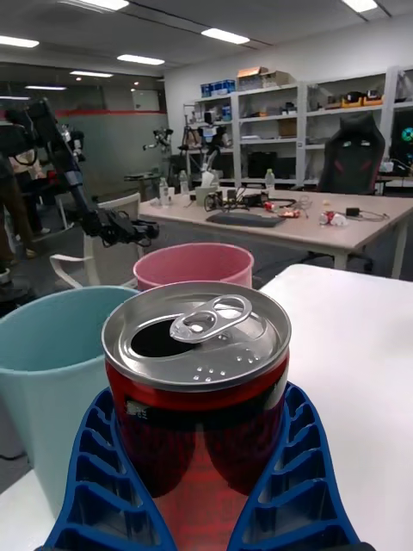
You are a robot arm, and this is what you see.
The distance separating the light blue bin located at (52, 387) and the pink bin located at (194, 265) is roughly 31.0 centimetres.
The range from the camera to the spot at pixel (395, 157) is 327.8 centimetres.
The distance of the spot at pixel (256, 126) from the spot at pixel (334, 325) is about 730.3 centimetres.
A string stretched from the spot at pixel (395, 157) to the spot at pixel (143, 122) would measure 583.0 centimetres.
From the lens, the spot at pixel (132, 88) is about 732.4 centimetres away.
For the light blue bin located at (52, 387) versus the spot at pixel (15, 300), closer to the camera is the light blue bin located at (52, 387).
